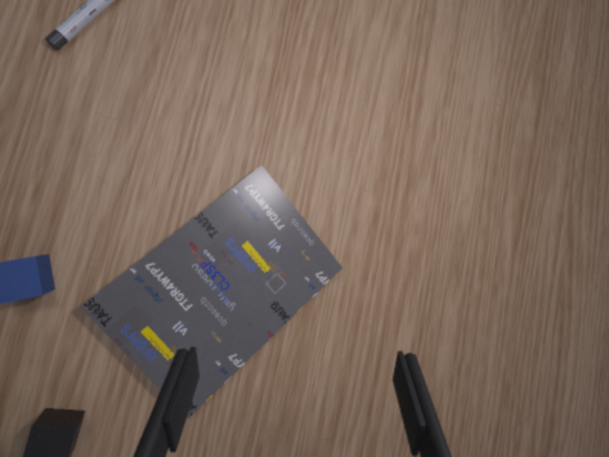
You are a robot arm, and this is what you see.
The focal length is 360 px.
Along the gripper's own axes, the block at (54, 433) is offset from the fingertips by 21.9 centimeters left, 21.5 centimeters down and 11.8 centimeters forward.
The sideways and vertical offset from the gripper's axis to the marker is 21.3 centimeters left and 13.3 centimeters up.
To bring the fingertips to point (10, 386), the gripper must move 27.4 centimeters left, 19.5 centimeters down and 15.0 centimeters forward.
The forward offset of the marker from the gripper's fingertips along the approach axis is 33.6 centimeters.
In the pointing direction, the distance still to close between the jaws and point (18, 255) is 20.9 centimeters.
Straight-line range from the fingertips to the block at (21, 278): 31.6 centimeters.
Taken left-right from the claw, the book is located 9.1 centimeters left.
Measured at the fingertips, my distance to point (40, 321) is 34.6 centimeters.
